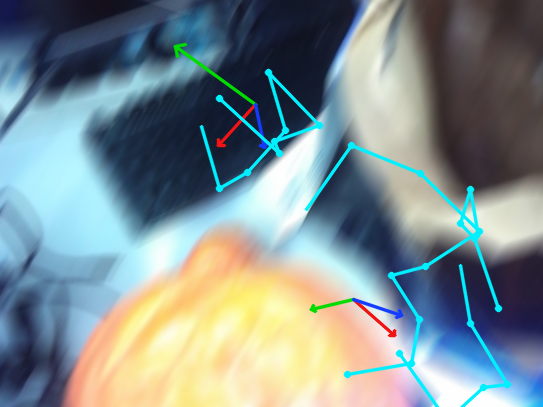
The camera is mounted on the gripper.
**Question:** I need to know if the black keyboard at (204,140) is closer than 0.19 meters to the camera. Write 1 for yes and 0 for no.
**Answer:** 0

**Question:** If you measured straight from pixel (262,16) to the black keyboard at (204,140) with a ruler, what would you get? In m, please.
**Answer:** Estimated: 0.19 meters.

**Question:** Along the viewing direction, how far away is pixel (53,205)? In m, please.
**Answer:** About 0.42 meters.

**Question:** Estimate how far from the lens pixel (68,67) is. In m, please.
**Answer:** 0.41 meters.

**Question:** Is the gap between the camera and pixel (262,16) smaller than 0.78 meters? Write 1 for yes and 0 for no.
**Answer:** 1

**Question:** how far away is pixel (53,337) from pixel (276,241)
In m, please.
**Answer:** About 0.23 meters, straight-line.

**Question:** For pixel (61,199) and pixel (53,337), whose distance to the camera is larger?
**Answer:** Pixel (61,199) is further away.

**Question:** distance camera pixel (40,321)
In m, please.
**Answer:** 0.37 meters, roughly.

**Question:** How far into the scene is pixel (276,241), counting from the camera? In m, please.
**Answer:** Looks like 0.41 meters.

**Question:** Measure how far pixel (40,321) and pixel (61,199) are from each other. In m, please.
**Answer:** Straight line: 0.13 meters.

